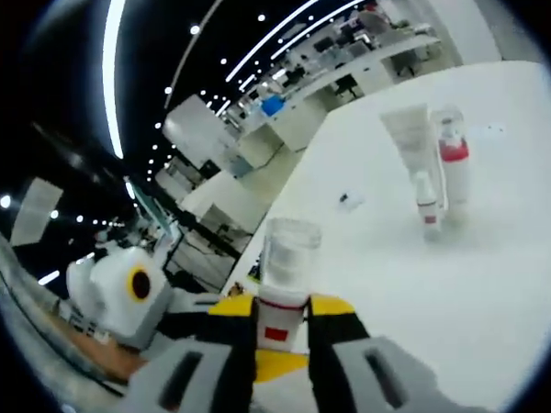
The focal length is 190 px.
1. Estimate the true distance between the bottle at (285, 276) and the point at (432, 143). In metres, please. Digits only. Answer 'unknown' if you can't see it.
0.208
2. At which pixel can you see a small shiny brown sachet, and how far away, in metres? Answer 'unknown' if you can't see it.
unknown
